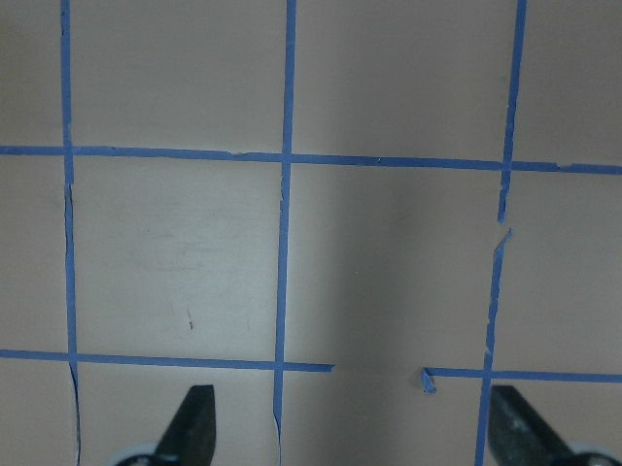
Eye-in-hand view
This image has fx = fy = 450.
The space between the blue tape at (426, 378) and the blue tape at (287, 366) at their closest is 4 in.
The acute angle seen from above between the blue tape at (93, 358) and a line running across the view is 2°.
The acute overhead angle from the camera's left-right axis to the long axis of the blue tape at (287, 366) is 0°.
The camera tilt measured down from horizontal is 83°.
